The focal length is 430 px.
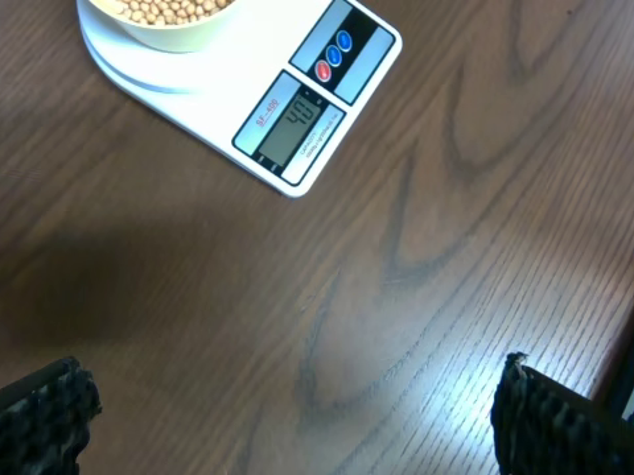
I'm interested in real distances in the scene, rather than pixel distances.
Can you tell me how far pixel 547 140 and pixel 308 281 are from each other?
0.216 meters

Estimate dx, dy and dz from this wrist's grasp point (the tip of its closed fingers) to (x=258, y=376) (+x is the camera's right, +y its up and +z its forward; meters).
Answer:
(-0.035, -0.060, 0.193)

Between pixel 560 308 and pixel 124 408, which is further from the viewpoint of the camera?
pixel 560 308

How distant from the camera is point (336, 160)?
1.046ft

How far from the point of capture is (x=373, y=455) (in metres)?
0.286

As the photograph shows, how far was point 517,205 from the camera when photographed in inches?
12.85

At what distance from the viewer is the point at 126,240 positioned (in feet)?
0.968

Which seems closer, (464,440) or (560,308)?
(464,440)

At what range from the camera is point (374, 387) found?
0.294m

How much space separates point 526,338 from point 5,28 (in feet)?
1.476

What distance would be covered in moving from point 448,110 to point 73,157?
282 mm

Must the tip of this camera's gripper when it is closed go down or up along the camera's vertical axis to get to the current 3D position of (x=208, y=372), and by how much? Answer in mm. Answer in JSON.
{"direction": "down", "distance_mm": 57}

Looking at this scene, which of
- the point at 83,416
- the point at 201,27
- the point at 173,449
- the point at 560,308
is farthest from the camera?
the point at 560,308

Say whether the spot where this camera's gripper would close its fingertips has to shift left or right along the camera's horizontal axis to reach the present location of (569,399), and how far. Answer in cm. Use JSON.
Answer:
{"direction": "right", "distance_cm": 5.1}

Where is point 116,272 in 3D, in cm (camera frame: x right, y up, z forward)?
(-13.9, -2.4, 29.1)

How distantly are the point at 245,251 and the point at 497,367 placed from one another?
195 mm

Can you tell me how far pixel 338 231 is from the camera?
0.310 meters

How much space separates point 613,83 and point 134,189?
38.3 centimetres

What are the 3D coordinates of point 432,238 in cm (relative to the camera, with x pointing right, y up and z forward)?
(8.3, 0.0, 31.6)

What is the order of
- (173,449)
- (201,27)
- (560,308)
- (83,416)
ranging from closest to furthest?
(83,416) → (201,27) → (173,449) → (560,308)

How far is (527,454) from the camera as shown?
0.089 m

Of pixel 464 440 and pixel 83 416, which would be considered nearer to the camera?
pixel 83 416

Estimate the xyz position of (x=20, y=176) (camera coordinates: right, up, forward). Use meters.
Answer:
(-0.213, 0.044, 0.296)

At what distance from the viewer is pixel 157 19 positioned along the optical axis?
0.249 metres

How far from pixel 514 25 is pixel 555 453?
36.3 cm

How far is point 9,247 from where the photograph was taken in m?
0.287

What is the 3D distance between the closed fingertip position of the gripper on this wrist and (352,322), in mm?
209
